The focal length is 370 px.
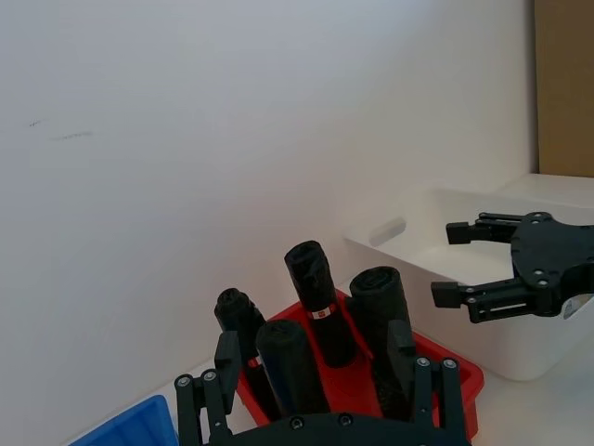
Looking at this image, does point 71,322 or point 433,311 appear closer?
point 433,311

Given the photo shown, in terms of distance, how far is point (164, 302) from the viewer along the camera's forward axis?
49.4cm

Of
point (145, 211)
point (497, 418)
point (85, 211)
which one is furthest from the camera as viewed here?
point (145, 211)

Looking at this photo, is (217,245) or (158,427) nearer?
(158,427)

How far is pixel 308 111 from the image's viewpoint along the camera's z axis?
0.546 meters

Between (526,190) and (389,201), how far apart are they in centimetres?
32.9

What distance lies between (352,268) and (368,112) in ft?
0.829

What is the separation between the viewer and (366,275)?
332 mm

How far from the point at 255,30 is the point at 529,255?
426 mm

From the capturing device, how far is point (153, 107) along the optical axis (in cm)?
44.6

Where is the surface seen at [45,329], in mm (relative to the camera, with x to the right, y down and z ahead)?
(-300, 132, 430)

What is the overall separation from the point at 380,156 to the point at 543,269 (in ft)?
1.382

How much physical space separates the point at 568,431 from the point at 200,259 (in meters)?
0.436

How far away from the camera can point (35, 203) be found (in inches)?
15.94

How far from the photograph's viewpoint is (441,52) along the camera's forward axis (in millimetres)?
647

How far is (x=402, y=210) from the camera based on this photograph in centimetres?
60.5

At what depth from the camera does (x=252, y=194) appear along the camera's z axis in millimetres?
528

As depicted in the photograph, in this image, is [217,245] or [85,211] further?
[217,245]

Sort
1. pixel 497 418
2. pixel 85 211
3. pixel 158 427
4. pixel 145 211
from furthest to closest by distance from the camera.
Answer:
pixel 145 211
pixel 85 211
pixel 158 427
pixel 497 418

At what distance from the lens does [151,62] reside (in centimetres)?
43.7

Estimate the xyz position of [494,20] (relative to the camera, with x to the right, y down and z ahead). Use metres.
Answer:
(0.376, -0.378, 0.696)

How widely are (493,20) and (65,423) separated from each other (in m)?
0.954

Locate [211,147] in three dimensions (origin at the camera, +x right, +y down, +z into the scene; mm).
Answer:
(-117, -94, 488)
